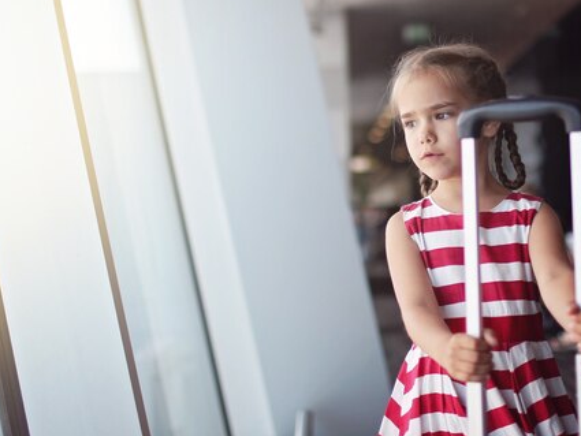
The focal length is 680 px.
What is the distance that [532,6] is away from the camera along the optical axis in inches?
287

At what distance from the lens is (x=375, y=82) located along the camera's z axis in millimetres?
11830

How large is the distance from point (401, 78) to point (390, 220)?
0.28m

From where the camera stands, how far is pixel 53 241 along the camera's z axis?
1572 millimetres

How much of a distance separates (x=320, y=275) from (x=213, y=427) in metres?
0.73

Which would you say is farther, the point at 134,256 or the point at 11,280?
the point at 134,256

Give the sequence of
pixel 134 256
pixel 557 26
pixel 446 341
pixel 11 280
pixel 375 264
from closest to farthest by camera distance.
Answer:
pixel 446 341
pixel 11 280
pixel 134 256
pixel 557 26
pixel 375 264

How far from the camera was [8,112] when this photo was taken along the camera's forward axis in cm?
149

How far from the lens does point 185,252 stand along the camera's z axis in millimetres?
2875

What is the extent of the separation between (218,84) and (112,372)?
1306 mm

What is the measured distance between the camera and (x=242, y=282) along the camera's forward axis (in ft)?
9.03

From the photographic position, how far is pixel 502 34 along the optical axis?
8563 mm

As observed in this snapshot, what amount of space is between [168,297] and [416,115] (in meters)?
1.46

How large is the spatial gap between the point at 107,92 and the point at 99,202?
0.61 m

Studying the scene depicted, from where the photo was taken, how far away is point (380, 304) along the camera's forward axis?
26.6 ft

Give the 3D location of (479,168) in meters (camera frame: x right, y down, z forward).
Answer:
(0.35, -0.09, 1.25)

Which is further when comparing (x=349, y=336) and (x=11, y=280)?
(x=349, y=336)

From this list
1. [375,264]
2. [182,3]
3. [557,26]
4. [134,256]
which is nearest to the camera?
[134,256]

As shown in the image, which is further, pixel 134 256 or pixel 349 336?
pixel 349 336

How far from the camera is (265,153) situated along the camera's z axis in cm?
269

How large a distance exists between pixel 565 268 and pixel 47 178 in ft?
3.71

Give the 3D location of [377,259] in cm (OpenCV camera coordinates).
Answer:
(150, 70, 1166)

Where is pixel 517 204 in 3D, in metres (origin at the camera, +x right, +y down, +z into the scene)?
(0.41, -0.02, 1.23)
